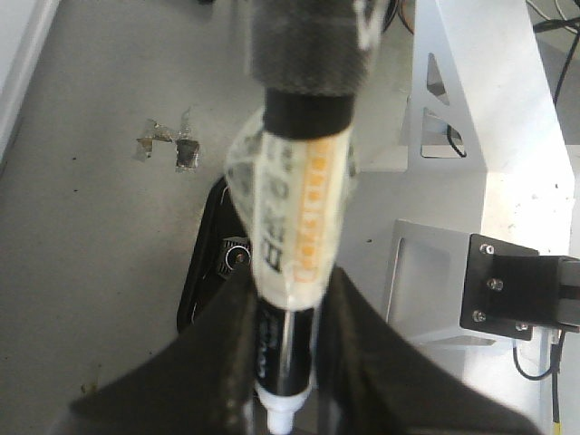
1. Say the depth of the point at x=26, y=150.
90.2 cm
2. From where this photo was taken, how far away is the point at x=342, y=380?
8.0 cm
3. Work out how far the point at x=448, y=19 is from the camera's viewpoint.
38.0 cm
